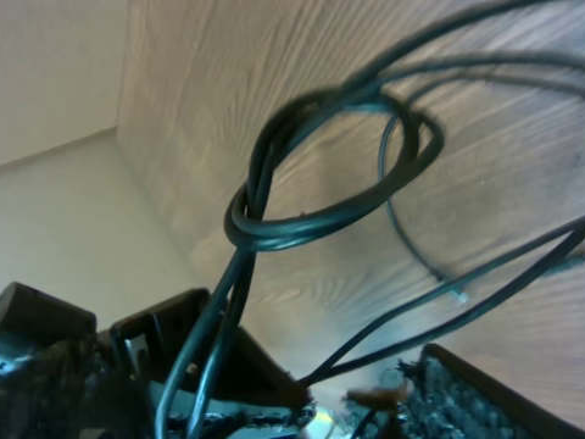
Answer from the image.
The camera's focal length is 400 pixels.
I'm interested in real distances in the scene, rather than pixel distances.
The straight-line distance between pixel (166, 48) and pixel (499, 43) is 19.2in.
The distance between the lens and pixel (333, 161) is 17.5in.
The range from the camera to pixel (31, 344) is 8.7in.
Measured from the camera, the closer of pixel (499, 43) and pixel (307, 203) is pixel (499, 43).
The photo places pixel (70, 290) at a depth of 35.9in.
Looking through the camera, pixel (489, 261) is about 14.2in away.
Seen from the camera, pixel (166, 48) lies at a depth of 23.5in.
